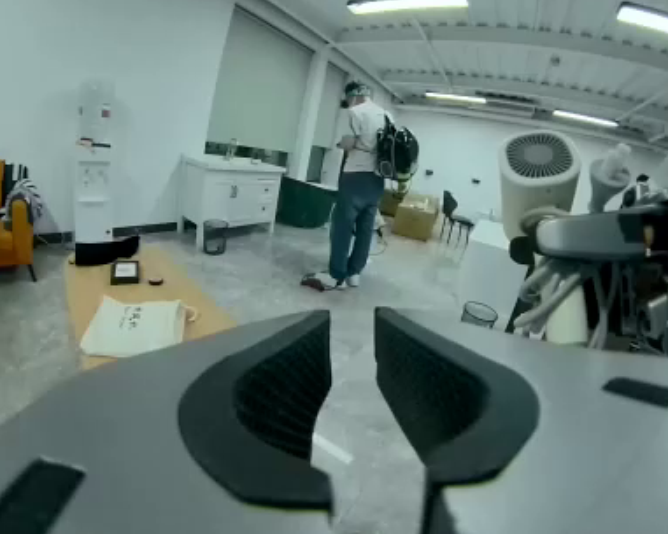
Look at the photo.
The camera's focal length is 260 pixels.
How far into the scene is the surface at (x=237, y=100), counting from the camera?
Answer: 252 cm
How far into the scene is the surface at (x=575, y=30), counting from the camera?
Answer: 131 cm
How far into the scene is the surface at (x=183, y=224), counting from the camera?
Answer: 249 cm
How far into the scene is the surface at (x=376, y=419), counting from the camera?
Answer: 117 cm
